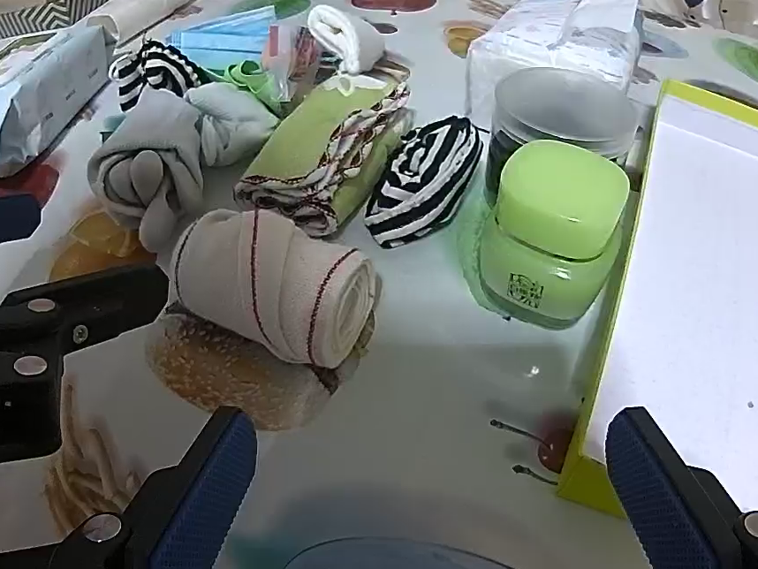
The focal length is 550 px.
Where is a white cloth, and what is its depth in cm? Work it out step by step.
Position in the image: (245, 272)
Opposite edges: (244, 336), (298, 228)
Span in pixels = sqrt((298 - 244)^2 + (336 - 228)^2) = 121 px
Real span: about 4.4 cm
Distance = focal length * real span / span in pixels = 550 * 4.4 / 121 = 20.0 cm
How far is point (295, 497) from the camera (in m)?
0.170
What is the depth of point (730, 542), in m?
0.067
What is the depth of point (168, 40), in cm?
27.6
